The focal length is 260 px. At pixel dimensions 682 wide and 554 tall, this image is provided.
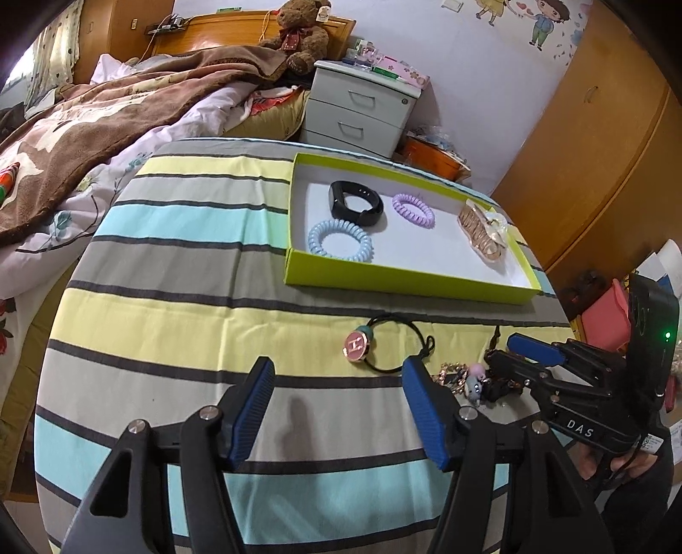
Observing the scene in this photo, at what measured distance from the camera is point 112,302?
0.442ft

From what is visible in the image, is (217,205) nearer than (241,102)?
Yes

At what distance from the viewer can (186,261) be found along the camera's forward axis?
0.17 metres

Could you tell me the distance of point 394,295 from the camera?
20.7cm

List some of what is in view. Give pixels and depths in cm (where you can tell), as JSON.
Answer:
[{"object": "clear gold clip", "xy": [484, 232]}, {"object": "brown blanket", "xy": [107, 124]}, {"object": "purple coil tie", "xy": [414, 211]}, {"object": "lime-green tray", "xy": [405, 287], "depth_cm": 19.8}, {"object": "white nightstand", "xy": [362, 107], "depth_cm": 78.1}, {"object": "round pink charm", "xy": [360, 345], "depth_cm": 15.9}]

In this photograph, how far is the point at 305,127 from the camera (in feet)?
2.95

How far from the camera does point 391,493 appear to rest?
120 mm

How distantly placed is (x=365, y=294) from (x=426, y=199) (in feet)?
0.60

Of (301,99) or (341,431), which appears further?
(301,99)

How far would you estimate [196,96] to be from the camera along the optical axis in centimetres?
46.2

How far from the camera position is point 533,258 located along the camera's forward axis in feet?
1.11

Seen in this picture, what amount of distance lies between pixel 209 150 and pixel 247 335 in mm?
260

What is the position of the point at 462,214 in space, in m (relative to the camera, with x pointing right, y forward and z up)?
(0.161, 0.299, 0.102)

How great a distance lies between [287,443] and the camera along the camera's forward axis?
126mm

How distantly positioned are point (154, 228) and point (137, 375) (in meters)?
0.13

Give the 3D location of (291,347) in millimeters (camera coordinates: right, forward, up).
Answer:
(-28, 159, -34)

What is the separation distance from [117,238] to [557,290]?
1075mm
